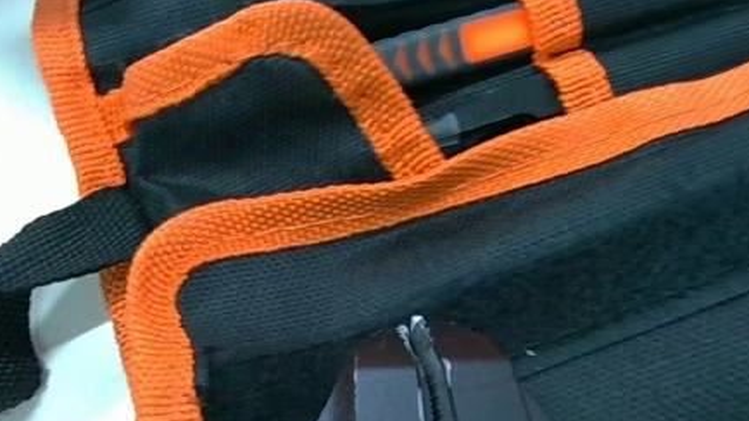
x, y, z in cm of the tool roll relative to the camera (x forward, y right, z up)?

(10.8, 5.3, 0.9)

